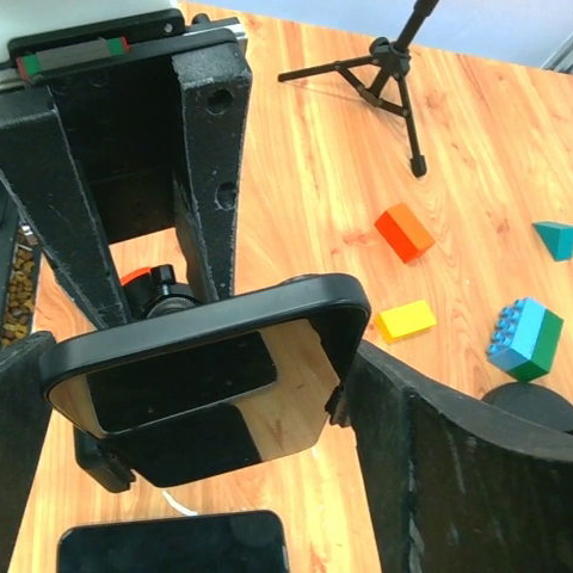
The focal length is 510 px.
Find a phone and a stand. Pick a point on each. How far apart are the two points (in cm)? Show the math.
Phone: pixel (229, 542), depth ~ 33.3 cm
Stand: pixel (387, 56), depth ~ 52.9 cm
Offset in the image plane ~ 43.8 cm
Depth offset = 52.9 - 33.3 = 19.6 cm
Total distance = sqrt(offset in the image plane**2 + depth offset**2) = sqrt(43.8**2 + 19.6**2) = 48.0 cm
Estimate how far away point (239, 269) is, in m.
0.44
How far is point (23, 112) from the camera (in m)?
0.13
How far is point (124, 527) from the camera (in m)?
0.32
